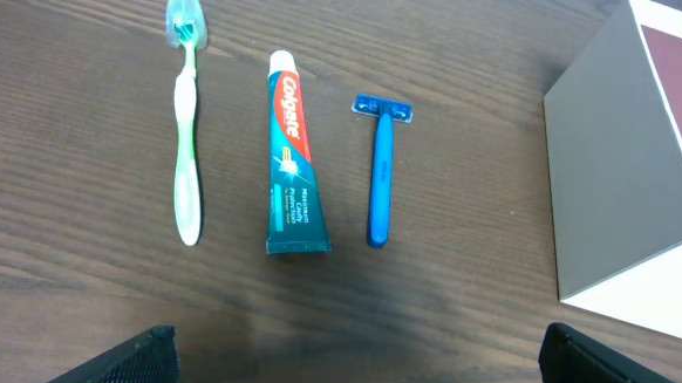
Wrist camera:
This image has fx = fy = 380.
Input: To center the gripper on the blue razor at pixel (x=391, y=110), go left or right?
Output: Confirmed: right.
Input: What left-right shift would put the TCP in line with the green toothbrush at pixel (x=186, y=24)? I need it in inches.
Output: Just about 4.4 in left.
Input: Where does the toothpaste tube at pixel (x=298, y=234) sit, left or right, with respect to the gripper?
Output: That's left.
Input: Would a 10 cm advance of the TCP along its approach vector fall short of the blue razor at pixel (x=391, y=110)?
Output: Yes.
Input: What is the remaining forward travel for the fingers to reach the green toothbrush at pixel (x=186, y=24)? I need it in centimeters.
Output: 21.7 cm forward.
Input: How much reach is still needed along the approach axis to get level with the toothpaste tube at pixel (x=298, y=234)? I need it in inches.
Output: 4.2 in ahead.
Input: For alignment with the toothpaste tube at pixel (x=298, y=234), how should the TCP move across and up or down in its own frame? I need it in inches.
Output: Move 1.1 in left and 1.1 in down.
